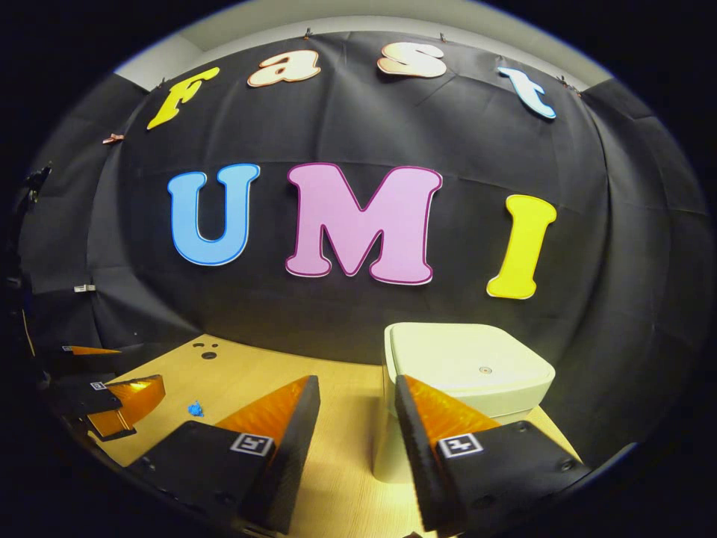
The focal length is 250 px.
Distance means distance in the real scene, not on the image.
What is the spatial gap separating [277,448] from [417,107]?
26.28 inches

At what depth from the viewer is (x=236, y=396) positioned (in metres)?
0.462

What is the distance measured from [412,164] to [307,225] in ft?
0.951

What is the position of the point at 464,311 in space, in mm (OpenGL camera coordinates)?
(271, -120, -558)

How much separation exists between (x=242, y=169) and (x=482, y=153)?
0.586 metres

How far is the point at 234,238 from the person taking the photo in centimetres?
55.8

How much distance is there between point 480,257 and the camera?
1.687 feet

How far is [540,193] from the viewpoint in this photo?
17.54 inches

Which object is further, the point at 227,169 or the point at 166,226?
the point at 166,226

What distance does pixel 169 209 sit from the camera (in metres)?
0.537

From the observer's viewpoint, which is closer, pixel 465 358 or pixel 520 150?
pixel 465 358

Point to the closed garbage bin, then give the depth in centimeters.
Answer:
(470, 373), 20.3 centimeters

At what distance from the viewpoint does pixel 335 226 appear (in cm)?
53.6

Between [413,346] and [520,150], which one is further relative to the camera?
[520,150]

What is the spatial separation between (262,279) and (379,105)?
59.0 centimetres

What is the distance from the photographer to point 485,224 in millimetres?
492

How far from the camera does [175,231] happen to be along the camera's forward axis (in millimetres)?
548

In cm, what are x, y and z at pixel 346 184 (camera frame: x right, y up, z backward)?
(-2.7, 21.4, -50.8)
